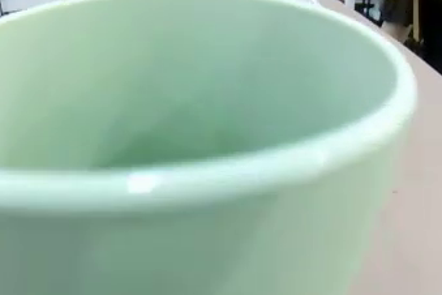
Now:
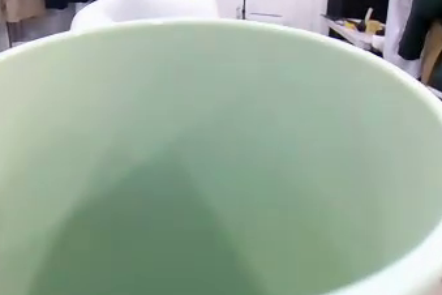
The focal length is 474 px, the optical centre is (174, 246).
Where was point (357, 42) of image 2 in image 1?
out of view
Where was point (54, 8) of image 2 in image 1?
out of view
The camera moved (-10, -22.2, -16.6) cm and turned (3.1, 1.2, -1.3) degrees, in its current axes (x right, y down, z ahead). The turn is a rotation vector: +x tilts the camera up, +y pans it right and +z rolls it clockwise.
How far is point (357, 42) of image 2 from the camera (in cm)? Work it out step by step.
In image 1: out of view, so can't triangulate
Estimated depth ≈ 251.5 cm
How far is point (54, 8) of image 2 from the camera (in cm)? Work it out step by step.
In image 1: out of view, so can't triangulate
Estimated depth ≈ 334.8 cm
